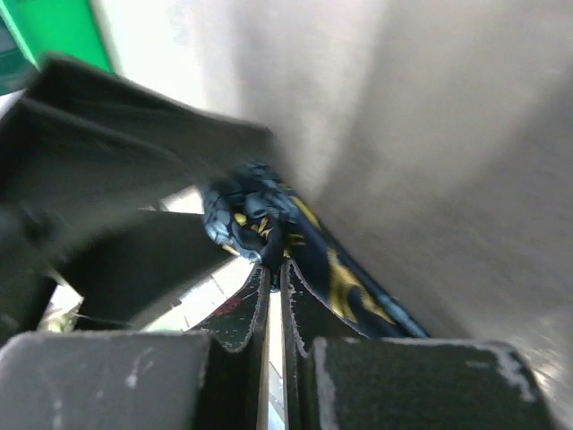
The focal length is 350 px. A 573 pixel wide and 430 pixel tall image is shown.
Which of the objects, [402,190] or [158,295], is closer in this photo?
[402,190]

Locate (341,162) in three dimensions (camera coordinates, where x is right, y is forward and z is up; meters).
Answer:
(0.017, 0.108, 0.017)

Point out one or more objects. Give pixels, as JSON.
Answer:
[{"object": "blue tie", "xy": [255, 216]}]

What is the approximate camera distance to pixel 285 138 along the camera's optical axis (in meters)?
0.13

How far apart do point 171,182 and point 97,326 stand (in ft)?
0.25

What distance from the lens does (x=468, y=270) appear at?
0.09 metres

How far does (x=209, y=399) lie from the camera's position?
32 millimetres

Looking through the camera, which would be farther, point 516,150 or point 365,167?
point 365,167

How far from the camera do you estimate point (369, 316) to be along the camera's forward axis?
11.6 centimetres

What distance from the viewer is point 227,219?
0.14 meters

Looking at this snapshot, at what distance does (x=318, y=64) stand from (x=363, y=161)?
30 millimetres

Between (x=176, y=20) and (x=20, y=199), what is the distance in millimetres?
114

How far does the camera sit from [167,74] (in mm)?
210

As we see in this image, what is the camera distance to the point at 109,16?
261mm

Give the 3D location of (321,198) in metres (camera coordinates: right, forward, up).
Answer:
(0.013, 0.127, 0.007)

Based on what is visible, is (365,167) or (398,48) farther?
(365,167)

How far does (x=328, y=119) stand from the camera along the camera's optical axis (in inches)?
4.11

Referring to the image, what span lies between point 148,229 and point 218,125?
8.0 cm
